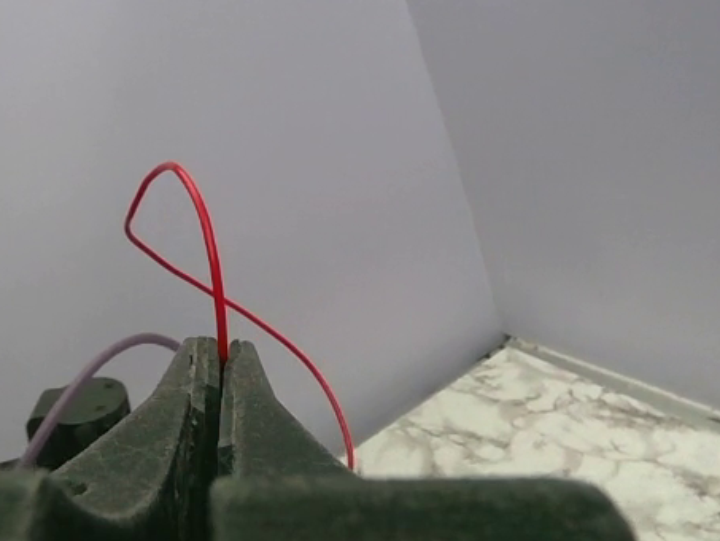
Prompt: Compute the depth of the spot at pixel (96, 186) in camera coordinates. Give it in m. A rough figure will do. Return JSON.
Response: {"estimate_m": 0.78}

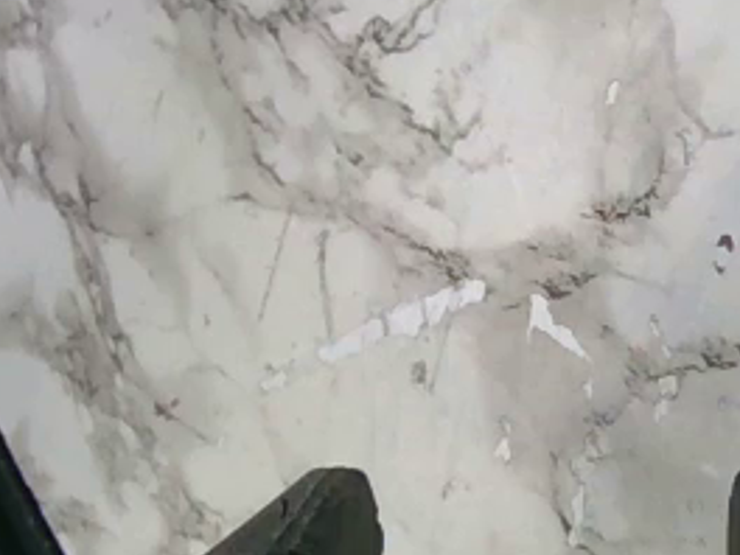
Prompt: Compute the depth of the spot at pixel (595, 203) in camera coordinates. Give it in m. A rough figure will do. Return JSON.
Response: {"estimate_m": 0.22}

